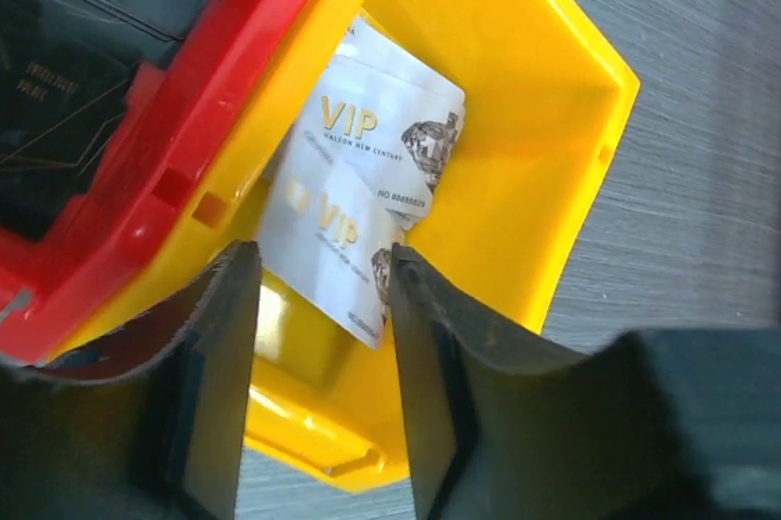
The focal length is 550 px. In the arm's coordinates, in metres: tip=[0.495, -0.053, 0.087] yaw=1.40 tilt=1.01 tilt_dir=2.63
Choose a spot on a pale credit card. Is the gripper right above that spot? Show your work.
Pale credit card: pixel (327, 234)
Going straight down, the gripper lands at: (245, 244)
Error right in the image ≈ 0.025 m
Error up in the image ≈ 0.003 m
Image right, in the arm's axes = (cos(yaw), sin(yaw)) = (cos(1.40), sin(1.40)) = (0.170, 0.985)
Image up, in the arm's axes = (-sin(yaw), cos(yaw)) = (-0.985, 0.170)
Move = error right * image right + error up * image up = 0.025 * (0.170, 0.985) + 0.003 * (-0.985, 0.170) = (0.001, 0.025) m
New position = tip + move = (0.495, -0.053) + (0.001, 0.025) = (0.496, -0.028) m
Length of the move = sqrt(0.001^2 + 0.025^2) = 0.025 m
Lined up (within 0.02 m)? 0.025 >= 0.02, so no
